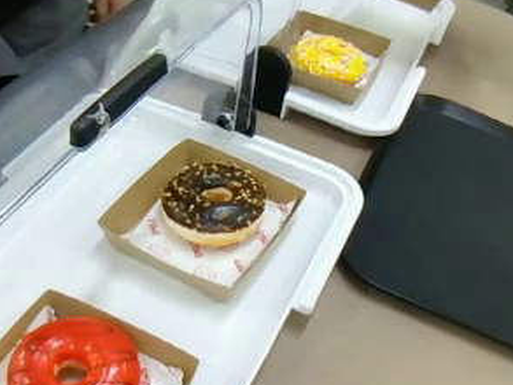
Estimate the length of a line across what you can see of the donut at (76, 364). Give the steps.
Real size ≈ 9.2 cm
Opposite edges: (7, 378), (140, 378)
Apparent size = 140 − 7 = 133 px
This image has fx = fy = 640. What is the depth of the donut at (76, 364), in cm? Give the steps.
Distance = focal length × real size / apparent size = 640 × 9.2 / 133 = 44.3 cm
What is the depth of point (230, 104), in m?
0.61
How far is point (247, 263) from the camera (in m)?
0.54
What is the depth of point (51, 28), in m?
0.76
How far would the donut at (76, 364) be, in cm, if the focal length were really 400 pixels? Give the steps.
Distance = focal length × real size / apparent size = 400 × 9.2 / 133 = 27.7 cm
